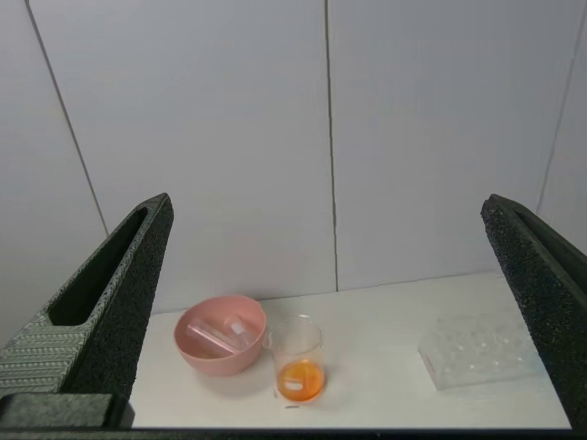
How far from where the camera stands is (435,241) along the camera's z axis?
2.466 feet

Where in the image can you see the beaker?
(297,358)

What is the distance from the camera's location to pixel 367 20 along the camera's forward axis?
0.559m

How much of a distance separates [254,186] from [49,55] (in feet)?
1.138

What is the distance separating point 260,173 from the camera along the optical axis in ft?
2.151

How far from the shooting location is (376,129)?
0.637 meters

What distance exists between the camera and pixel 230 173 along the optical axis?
0.651 m

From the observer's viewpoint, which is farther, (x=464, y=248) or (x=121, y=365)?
(x=464, y=248)

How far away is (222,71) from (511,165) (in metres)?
0.516

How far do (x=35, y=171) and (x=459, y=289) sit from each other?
0.768 meters

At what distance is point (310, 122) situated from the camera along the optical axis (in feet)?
2.042

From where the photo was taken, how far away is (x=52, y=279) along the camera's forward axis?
28.17 inches

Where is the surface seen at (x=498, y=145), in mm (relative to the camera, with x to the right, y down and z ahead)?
(350, -127, 668)

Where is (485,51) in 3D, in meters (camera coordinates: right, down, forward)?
(0.292, -0.256, 0.592)

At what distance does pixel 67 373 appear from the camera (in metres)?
0.066

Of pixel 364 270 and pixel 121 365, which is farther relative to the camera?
pixel 364 270

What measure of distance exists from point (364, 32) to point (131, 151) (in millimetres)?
397

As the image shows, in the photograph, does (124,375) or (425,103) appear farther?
(425,103)
